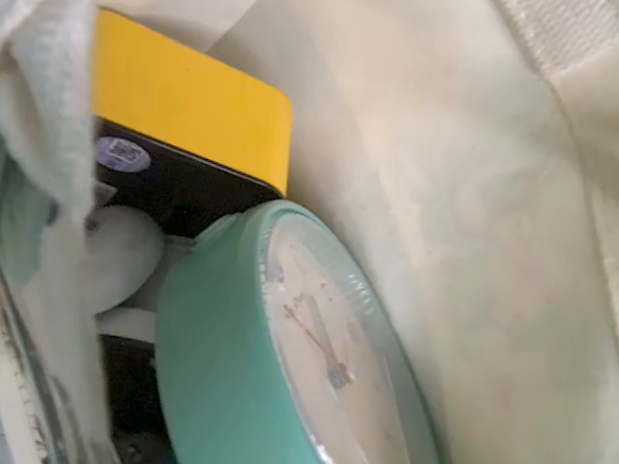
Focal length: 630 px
Operator: I'd like the distance from the camera to pixel (467, 173). [centimetres] Just the number.
Robot: 22.2
Operator: Let me know the depth of pixel (301, 20). [centimetres] Just the number.
Robot: 23.3
Operator: Which is the closer of the two, pixel (143, 130) or pixel (351, 57)?
Robot: pixel (143, 130)
Operator: Is pixel (432, 116) nearer the camera than pixel (79, 210), or is it the reverse?
Robot: pixel (79, 210)
Operator: Could you estimate how far pixel (596, 139) is from the camera in centimetres? Just the number.
Robot: 19.1
Operator: dist pixel (351, 57) to pixel (467, 173) in centimetres? Just the number.
Robot: 5.7
